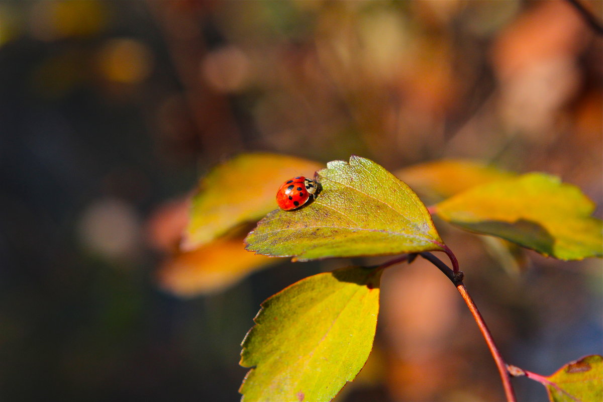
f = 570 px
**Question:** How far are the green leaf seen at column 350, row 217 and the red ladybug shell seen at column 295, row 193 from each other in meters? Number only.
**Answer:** 0.017

